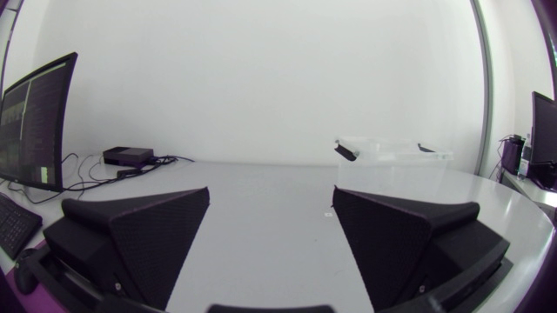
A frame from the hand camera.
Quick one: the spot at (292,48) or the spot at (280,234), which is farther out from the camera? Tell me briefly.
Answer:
the spot at (292,48)
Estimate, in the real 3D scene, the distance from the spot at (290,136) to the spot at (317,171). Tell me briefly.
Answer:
18 centimetres
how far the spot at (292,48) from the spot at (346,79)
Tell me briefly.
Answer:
It comes to 25 centimetres.
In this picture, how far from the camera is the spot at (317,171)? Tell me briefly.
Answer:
That's 74 centimetres.
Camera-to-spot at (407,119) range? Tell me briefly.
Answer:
77 centimetres or so.
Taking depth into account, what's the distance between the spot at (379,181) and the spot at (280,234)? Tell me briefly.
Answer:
Estimated: 22 centimetres.
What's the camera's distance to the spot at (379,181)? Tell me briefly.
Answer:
Looks like 34 centimetres.
